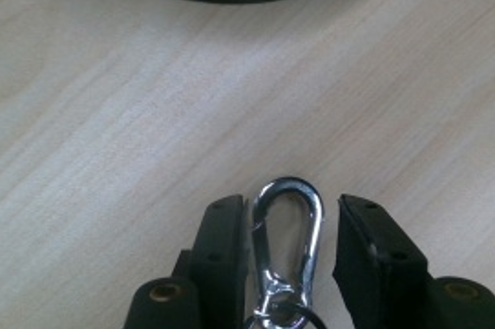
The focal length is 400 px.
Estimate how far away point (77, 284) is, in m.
0.118
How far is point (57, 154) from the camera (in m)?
0.115
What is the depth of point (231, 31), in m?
0.119
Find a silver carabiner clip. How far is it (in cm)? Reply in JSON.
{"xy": [276, 289], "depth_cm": 10.2}
